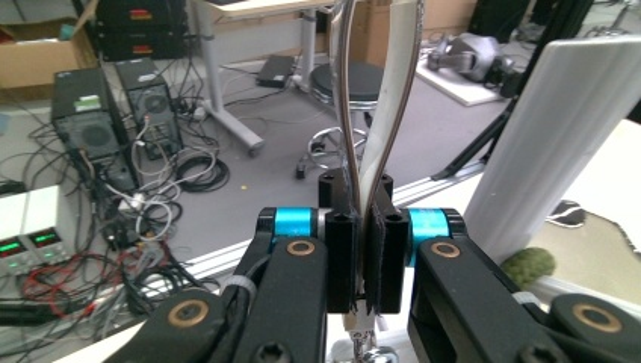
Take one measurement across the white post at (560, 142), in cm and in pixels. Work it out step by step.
Actual span ≈ 2.0 cm
Opposite edges: (515, 107), (587, 163)
Apparent span = √((587 − 515)² + (163 − 107)²) = 91 px
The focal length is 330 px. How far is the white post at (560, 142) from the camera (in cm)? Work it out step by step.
Distance from the camera = focal length × actual span ÷ apparent span = 330 × 2.0 ÷ 91 = 7.3 cm
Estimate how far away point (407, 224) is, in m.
0.081
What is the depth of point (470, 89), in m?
2.132
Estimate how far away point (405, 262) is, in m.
0.084
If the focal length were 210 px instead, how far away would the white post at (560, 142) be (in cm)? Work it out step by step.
Distance from the camera = focal length × actual span ÷ apparent span = 210 × 2.0 ÷ 91 = 4.6 cm
